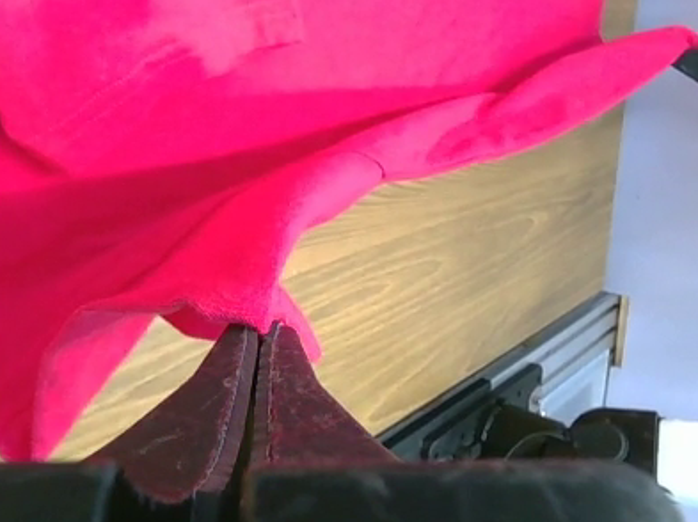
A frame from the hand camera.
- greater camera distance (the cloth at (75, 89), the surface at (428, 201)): The surface at (428, 201).
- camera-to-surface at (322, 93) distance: 37.7 cm.
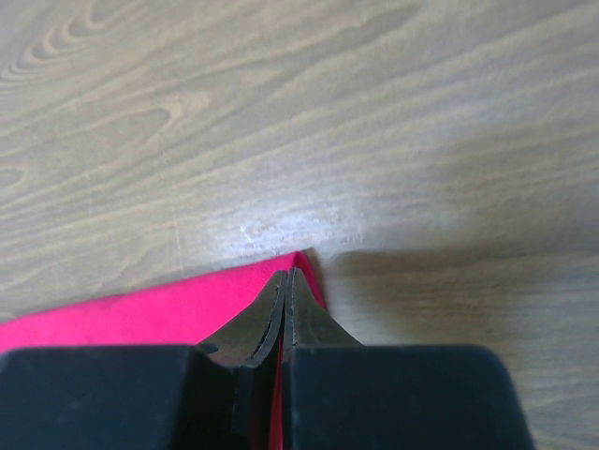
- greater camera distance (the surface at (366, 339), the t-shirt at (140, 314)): The t-shirt at (140, 314).
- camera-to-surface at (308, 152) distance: 17.0 cm.
